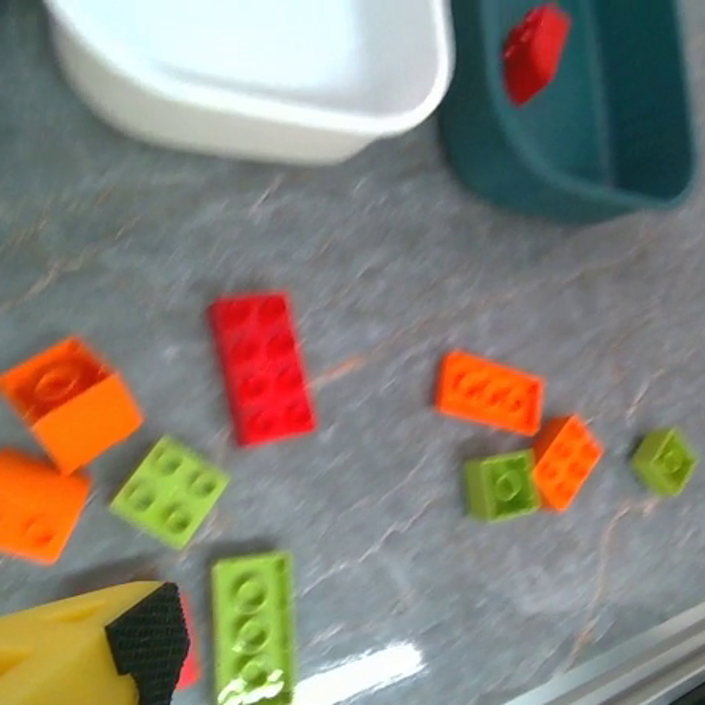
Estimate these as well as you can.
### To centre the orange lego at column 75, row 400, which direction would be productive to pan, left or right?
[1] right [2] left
2

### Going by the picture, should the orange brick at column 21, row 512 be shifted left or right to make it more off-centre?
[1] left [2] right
1

